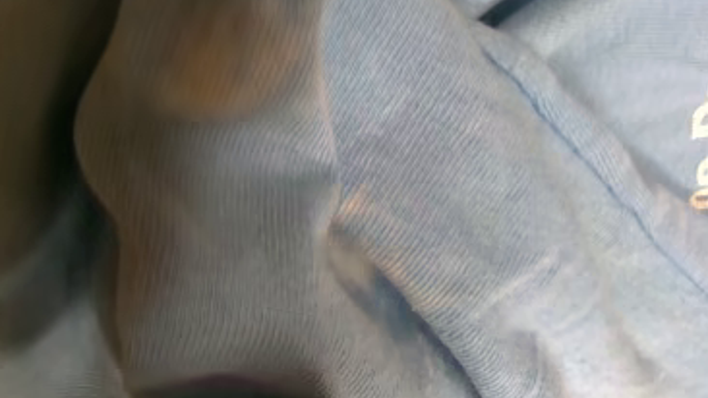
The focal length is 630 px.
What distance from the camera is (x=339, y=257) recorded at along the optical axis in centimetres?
10.2

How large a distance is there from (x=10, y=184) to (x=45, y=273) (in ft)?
0.05

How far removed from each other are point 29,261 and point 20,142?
0.02m

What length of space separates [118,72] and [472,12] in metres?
0.06

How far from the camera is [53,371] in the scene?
10.1cm

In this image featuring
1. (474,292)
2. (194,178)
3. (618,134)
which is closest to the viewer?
(194,178)

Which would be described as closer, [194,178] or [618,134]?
[194,178]

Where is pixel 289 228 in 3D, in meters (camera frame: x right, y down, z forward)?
(-0.009, 0.004, 0.087)

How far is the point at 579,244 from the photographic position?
121 mm

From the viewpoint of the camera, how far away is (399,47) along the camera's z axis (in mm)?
97

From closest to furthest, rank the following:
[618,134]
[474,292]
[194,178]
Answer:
1. [194,178]
2. [474,292]
3. [618,134]

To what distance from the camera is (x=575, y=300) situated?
0.12 metres

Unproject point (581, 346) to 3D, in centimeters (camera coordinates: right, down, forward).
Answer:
(4.4, 3.0, 13.2)

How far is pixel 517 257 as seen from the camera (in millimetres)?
112

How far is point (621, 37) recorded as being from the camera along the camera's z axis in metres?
0.12

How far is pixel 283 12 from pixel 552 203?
0.06 metres

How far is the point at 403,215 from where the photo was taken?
10.4 cm

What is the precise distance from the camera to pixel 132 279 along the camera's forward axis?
86mm

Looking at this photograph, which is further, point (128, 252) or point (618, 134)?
point (618, 134)

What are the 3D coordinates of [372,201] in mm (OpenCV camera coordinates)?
(3, 1, 103)

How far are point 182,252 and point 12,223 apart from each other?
31mm

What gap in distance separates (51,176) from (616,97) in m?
0.10
